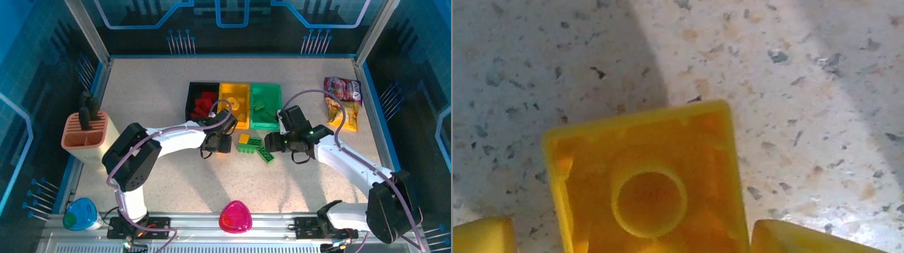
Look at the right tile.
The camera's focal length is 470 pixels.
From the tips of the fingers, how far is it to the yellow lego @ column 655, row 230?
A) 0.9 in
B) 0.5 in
B
